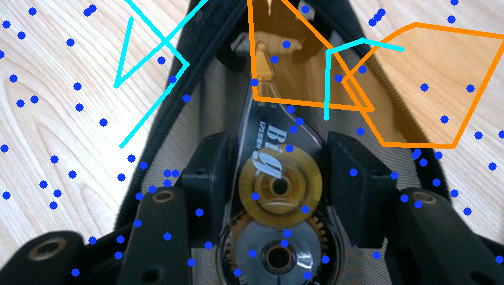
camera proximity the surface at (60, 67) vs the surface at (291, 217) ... surface at (291, 217)
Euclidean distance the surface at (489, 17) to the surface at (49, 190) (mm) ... 298
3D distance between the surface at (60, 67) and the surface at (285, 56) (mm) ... 147
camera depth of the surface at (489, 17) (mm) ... 169
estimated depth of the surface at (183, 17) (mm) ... 173
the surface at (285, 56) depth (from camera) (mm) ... 163
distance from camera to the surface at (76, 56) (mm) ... 169
